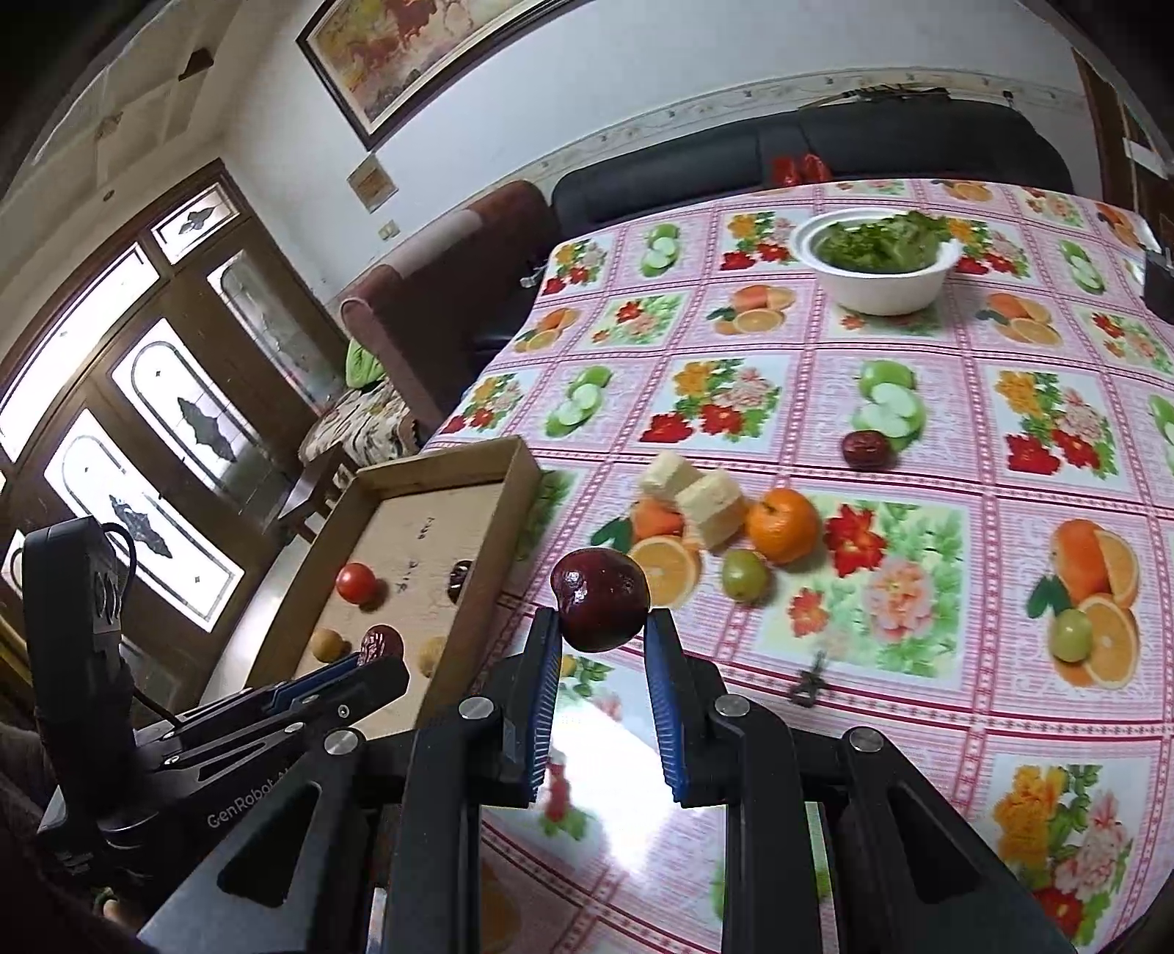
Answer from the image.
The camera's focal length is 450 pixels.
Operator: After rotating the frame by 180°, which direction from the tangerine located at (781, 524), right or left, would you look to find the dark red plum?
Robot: right
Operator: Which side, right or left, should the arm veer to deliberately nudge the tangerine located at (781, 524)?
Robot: right
